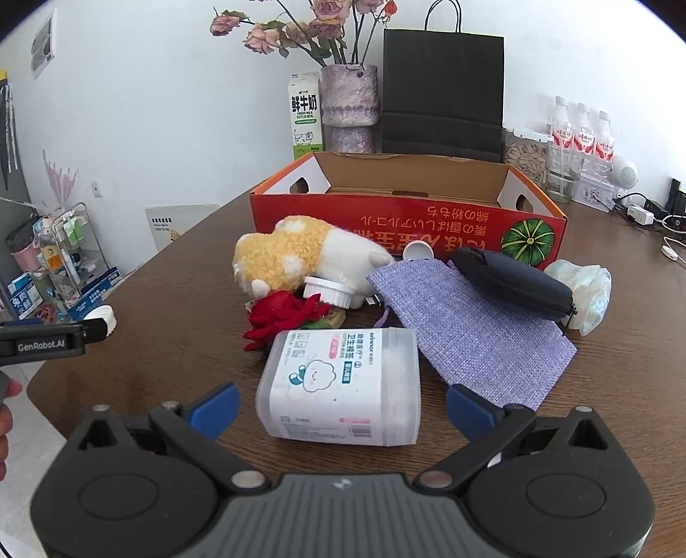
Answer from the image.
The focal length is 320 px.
> How far does point <549, 147> lie from the point of view of this shot, in millimeters? A rough figure will do.
488
> distance camera point <310, 151>
Report lengths in millimeters. A rough figure will do.
698
> Point <384, 192> is it farther from camera than point <94, 382>?
Yes
> Estimate the distance between the camera and point <591, 373>. Report lengths in millimeters. A rough figure will do.
193
> Work out which of point <281, 271> and point <304, 442> is closer to the camera.
point <304, 442>
> What is the true 3D distance from point <591, 373> to point <281, 271>, in millimeters? A rough figure will do.
261
